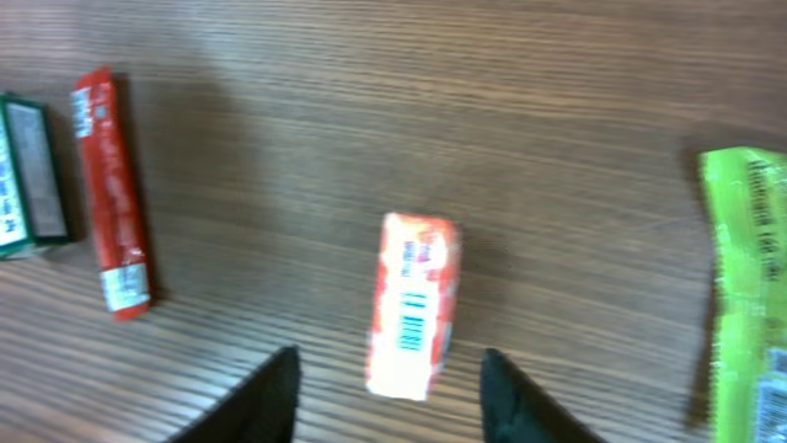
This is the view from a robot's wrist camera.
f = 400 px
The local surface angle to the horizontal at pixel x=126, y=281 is 7 deg.
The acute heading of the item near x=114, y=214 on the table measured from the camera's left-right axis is 79 deg.
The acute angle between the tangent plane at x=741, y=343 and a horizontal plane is 37 deg.
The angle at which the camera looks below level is 79 deg.
